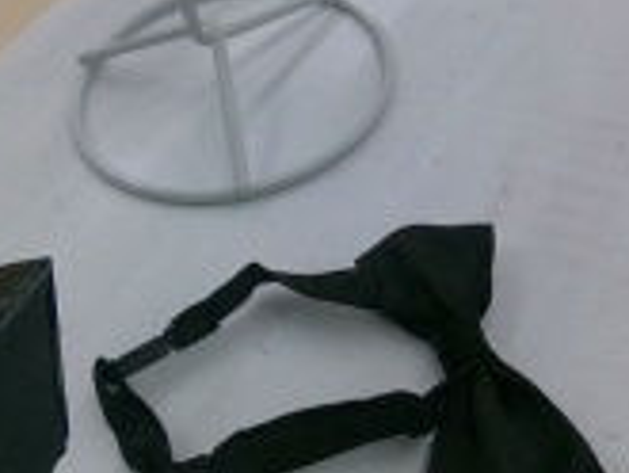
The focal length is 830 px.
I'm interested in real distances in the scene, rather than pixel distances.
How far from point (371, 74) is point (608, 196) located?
0.360 feet

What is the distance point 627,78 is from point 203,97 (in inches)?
6.71

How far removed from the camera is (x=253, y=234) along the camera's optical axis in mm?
300

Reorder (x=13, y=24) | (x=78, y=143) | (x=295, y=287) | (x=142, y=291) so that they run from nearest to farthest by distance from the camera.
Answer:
1. (x=295, y=287)
2. (x=142, y=291)
3. (x=78, y=143)
4. (x=13, y=24)

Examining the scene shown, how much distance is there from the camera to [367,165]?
0.314 m

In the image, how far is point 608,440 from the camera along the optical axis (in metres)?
0.235

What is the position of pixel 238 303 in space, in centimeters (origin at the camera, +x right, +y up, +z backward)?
(-2.5, -2.2, -27.1)

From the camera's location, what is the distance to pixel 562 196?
0.962 ft

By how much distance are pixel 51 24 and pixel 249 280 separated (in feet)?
0.656

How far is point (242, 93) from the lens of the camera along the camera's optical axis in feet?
1.143

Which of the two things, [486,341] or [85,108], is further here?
[85,108]

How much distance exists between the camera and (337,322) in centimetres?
27.1

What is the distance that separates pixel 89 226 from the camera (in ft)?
1.020

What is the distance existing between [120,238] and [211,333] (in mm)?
59

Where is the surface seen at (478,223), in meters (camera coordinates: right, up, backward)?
(0.054, 0.004, -0.275)

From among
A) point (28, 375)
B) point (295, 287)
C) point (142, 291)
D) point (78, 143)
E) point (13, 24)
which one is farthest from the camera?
point (13, 24)

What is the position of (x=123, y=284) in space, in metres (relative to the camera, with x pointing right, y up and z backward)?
(-0.067, -0.017, -0.292)

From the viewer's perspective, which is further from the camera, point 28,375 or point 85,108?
point 85,108

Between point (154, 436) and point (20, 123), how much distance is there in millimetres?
173

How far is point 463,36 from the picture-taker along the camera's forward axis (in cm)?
35.4

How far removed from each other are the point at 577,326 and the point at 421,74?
0.432ft

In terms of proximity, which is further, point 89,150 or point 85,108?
point 85,108

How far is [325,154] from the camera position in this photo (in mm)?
313
